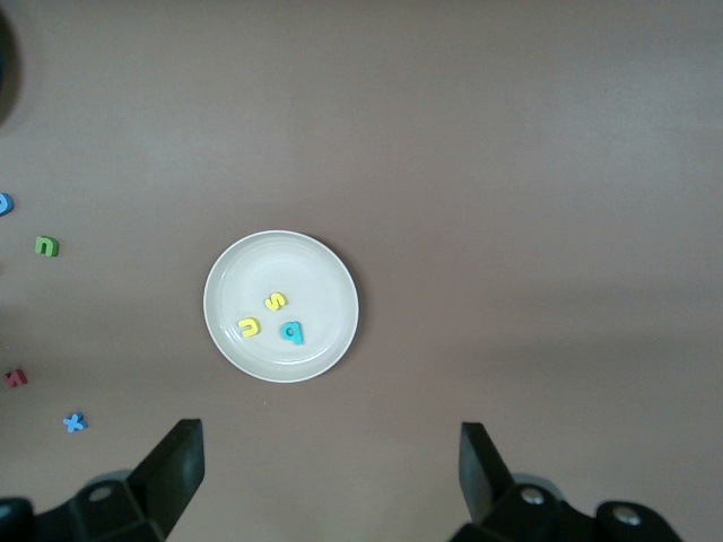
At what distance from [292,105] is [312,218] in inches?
5.52

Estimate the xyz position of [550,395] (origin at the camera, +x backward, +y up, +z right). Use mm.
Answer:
(-574, -162, 246)

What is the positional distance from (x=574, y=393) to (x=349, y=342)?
0.303 metres

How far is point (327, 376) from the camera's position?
0.589 metres

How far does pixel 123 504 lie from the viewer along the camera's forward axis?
10.3 cm

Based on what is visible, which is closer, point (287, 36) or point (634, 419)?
point (287, 36)

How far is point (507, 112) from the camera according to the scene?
52.3 centimetres

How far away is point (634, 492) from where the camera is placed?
0.587m

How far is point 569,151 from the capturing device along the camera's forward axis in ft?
1.726

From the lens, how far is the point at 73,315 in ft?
1.955

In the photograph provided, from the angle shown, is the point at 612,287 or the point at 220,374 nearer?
the point at 612,287

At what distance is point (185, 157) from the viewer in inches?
21.79

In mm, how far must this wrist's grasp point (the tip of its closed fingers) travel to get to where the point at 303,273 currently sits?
408

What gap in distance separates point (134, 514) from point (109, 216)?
0.564 metres

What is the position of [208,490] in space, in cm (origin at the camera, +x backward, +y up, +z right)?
(-62.7, -31.5, -22.6)

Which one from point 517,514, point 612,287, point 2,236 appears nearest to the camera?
point 517,514

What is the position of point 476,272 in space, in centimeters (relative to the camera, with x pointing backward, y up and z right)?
(-55.5, 0.0, 14.2)

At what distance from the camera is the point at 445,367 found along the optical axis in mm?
577

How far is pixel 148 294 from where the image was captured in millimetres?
585

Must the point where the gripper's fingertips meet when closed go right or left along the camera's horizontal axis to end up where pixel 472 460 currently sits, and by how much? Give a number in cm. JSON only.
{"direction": "right", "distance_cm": 4.3}

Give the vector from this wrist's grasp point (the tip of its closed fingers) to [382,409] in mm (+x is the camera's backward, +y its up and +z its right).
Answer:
(-428, -125, 35)

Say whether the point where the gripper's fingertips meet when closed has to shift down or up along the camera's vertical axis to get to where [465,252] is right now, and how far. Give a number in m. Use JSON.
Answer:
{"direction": "up", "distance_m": 0.086}

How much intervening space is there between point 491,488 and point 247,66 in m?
0.549

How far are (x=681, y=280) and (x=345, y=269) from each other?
421 millimetres

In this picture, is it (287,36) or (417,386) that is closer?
(287,36)

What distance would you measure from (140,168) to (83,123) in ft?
0.302

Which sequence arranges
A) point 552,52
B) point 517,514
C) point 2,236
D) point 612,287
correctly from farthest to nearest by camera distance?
point 2,236 > point 612,287 > point 552,52 > point 517,514
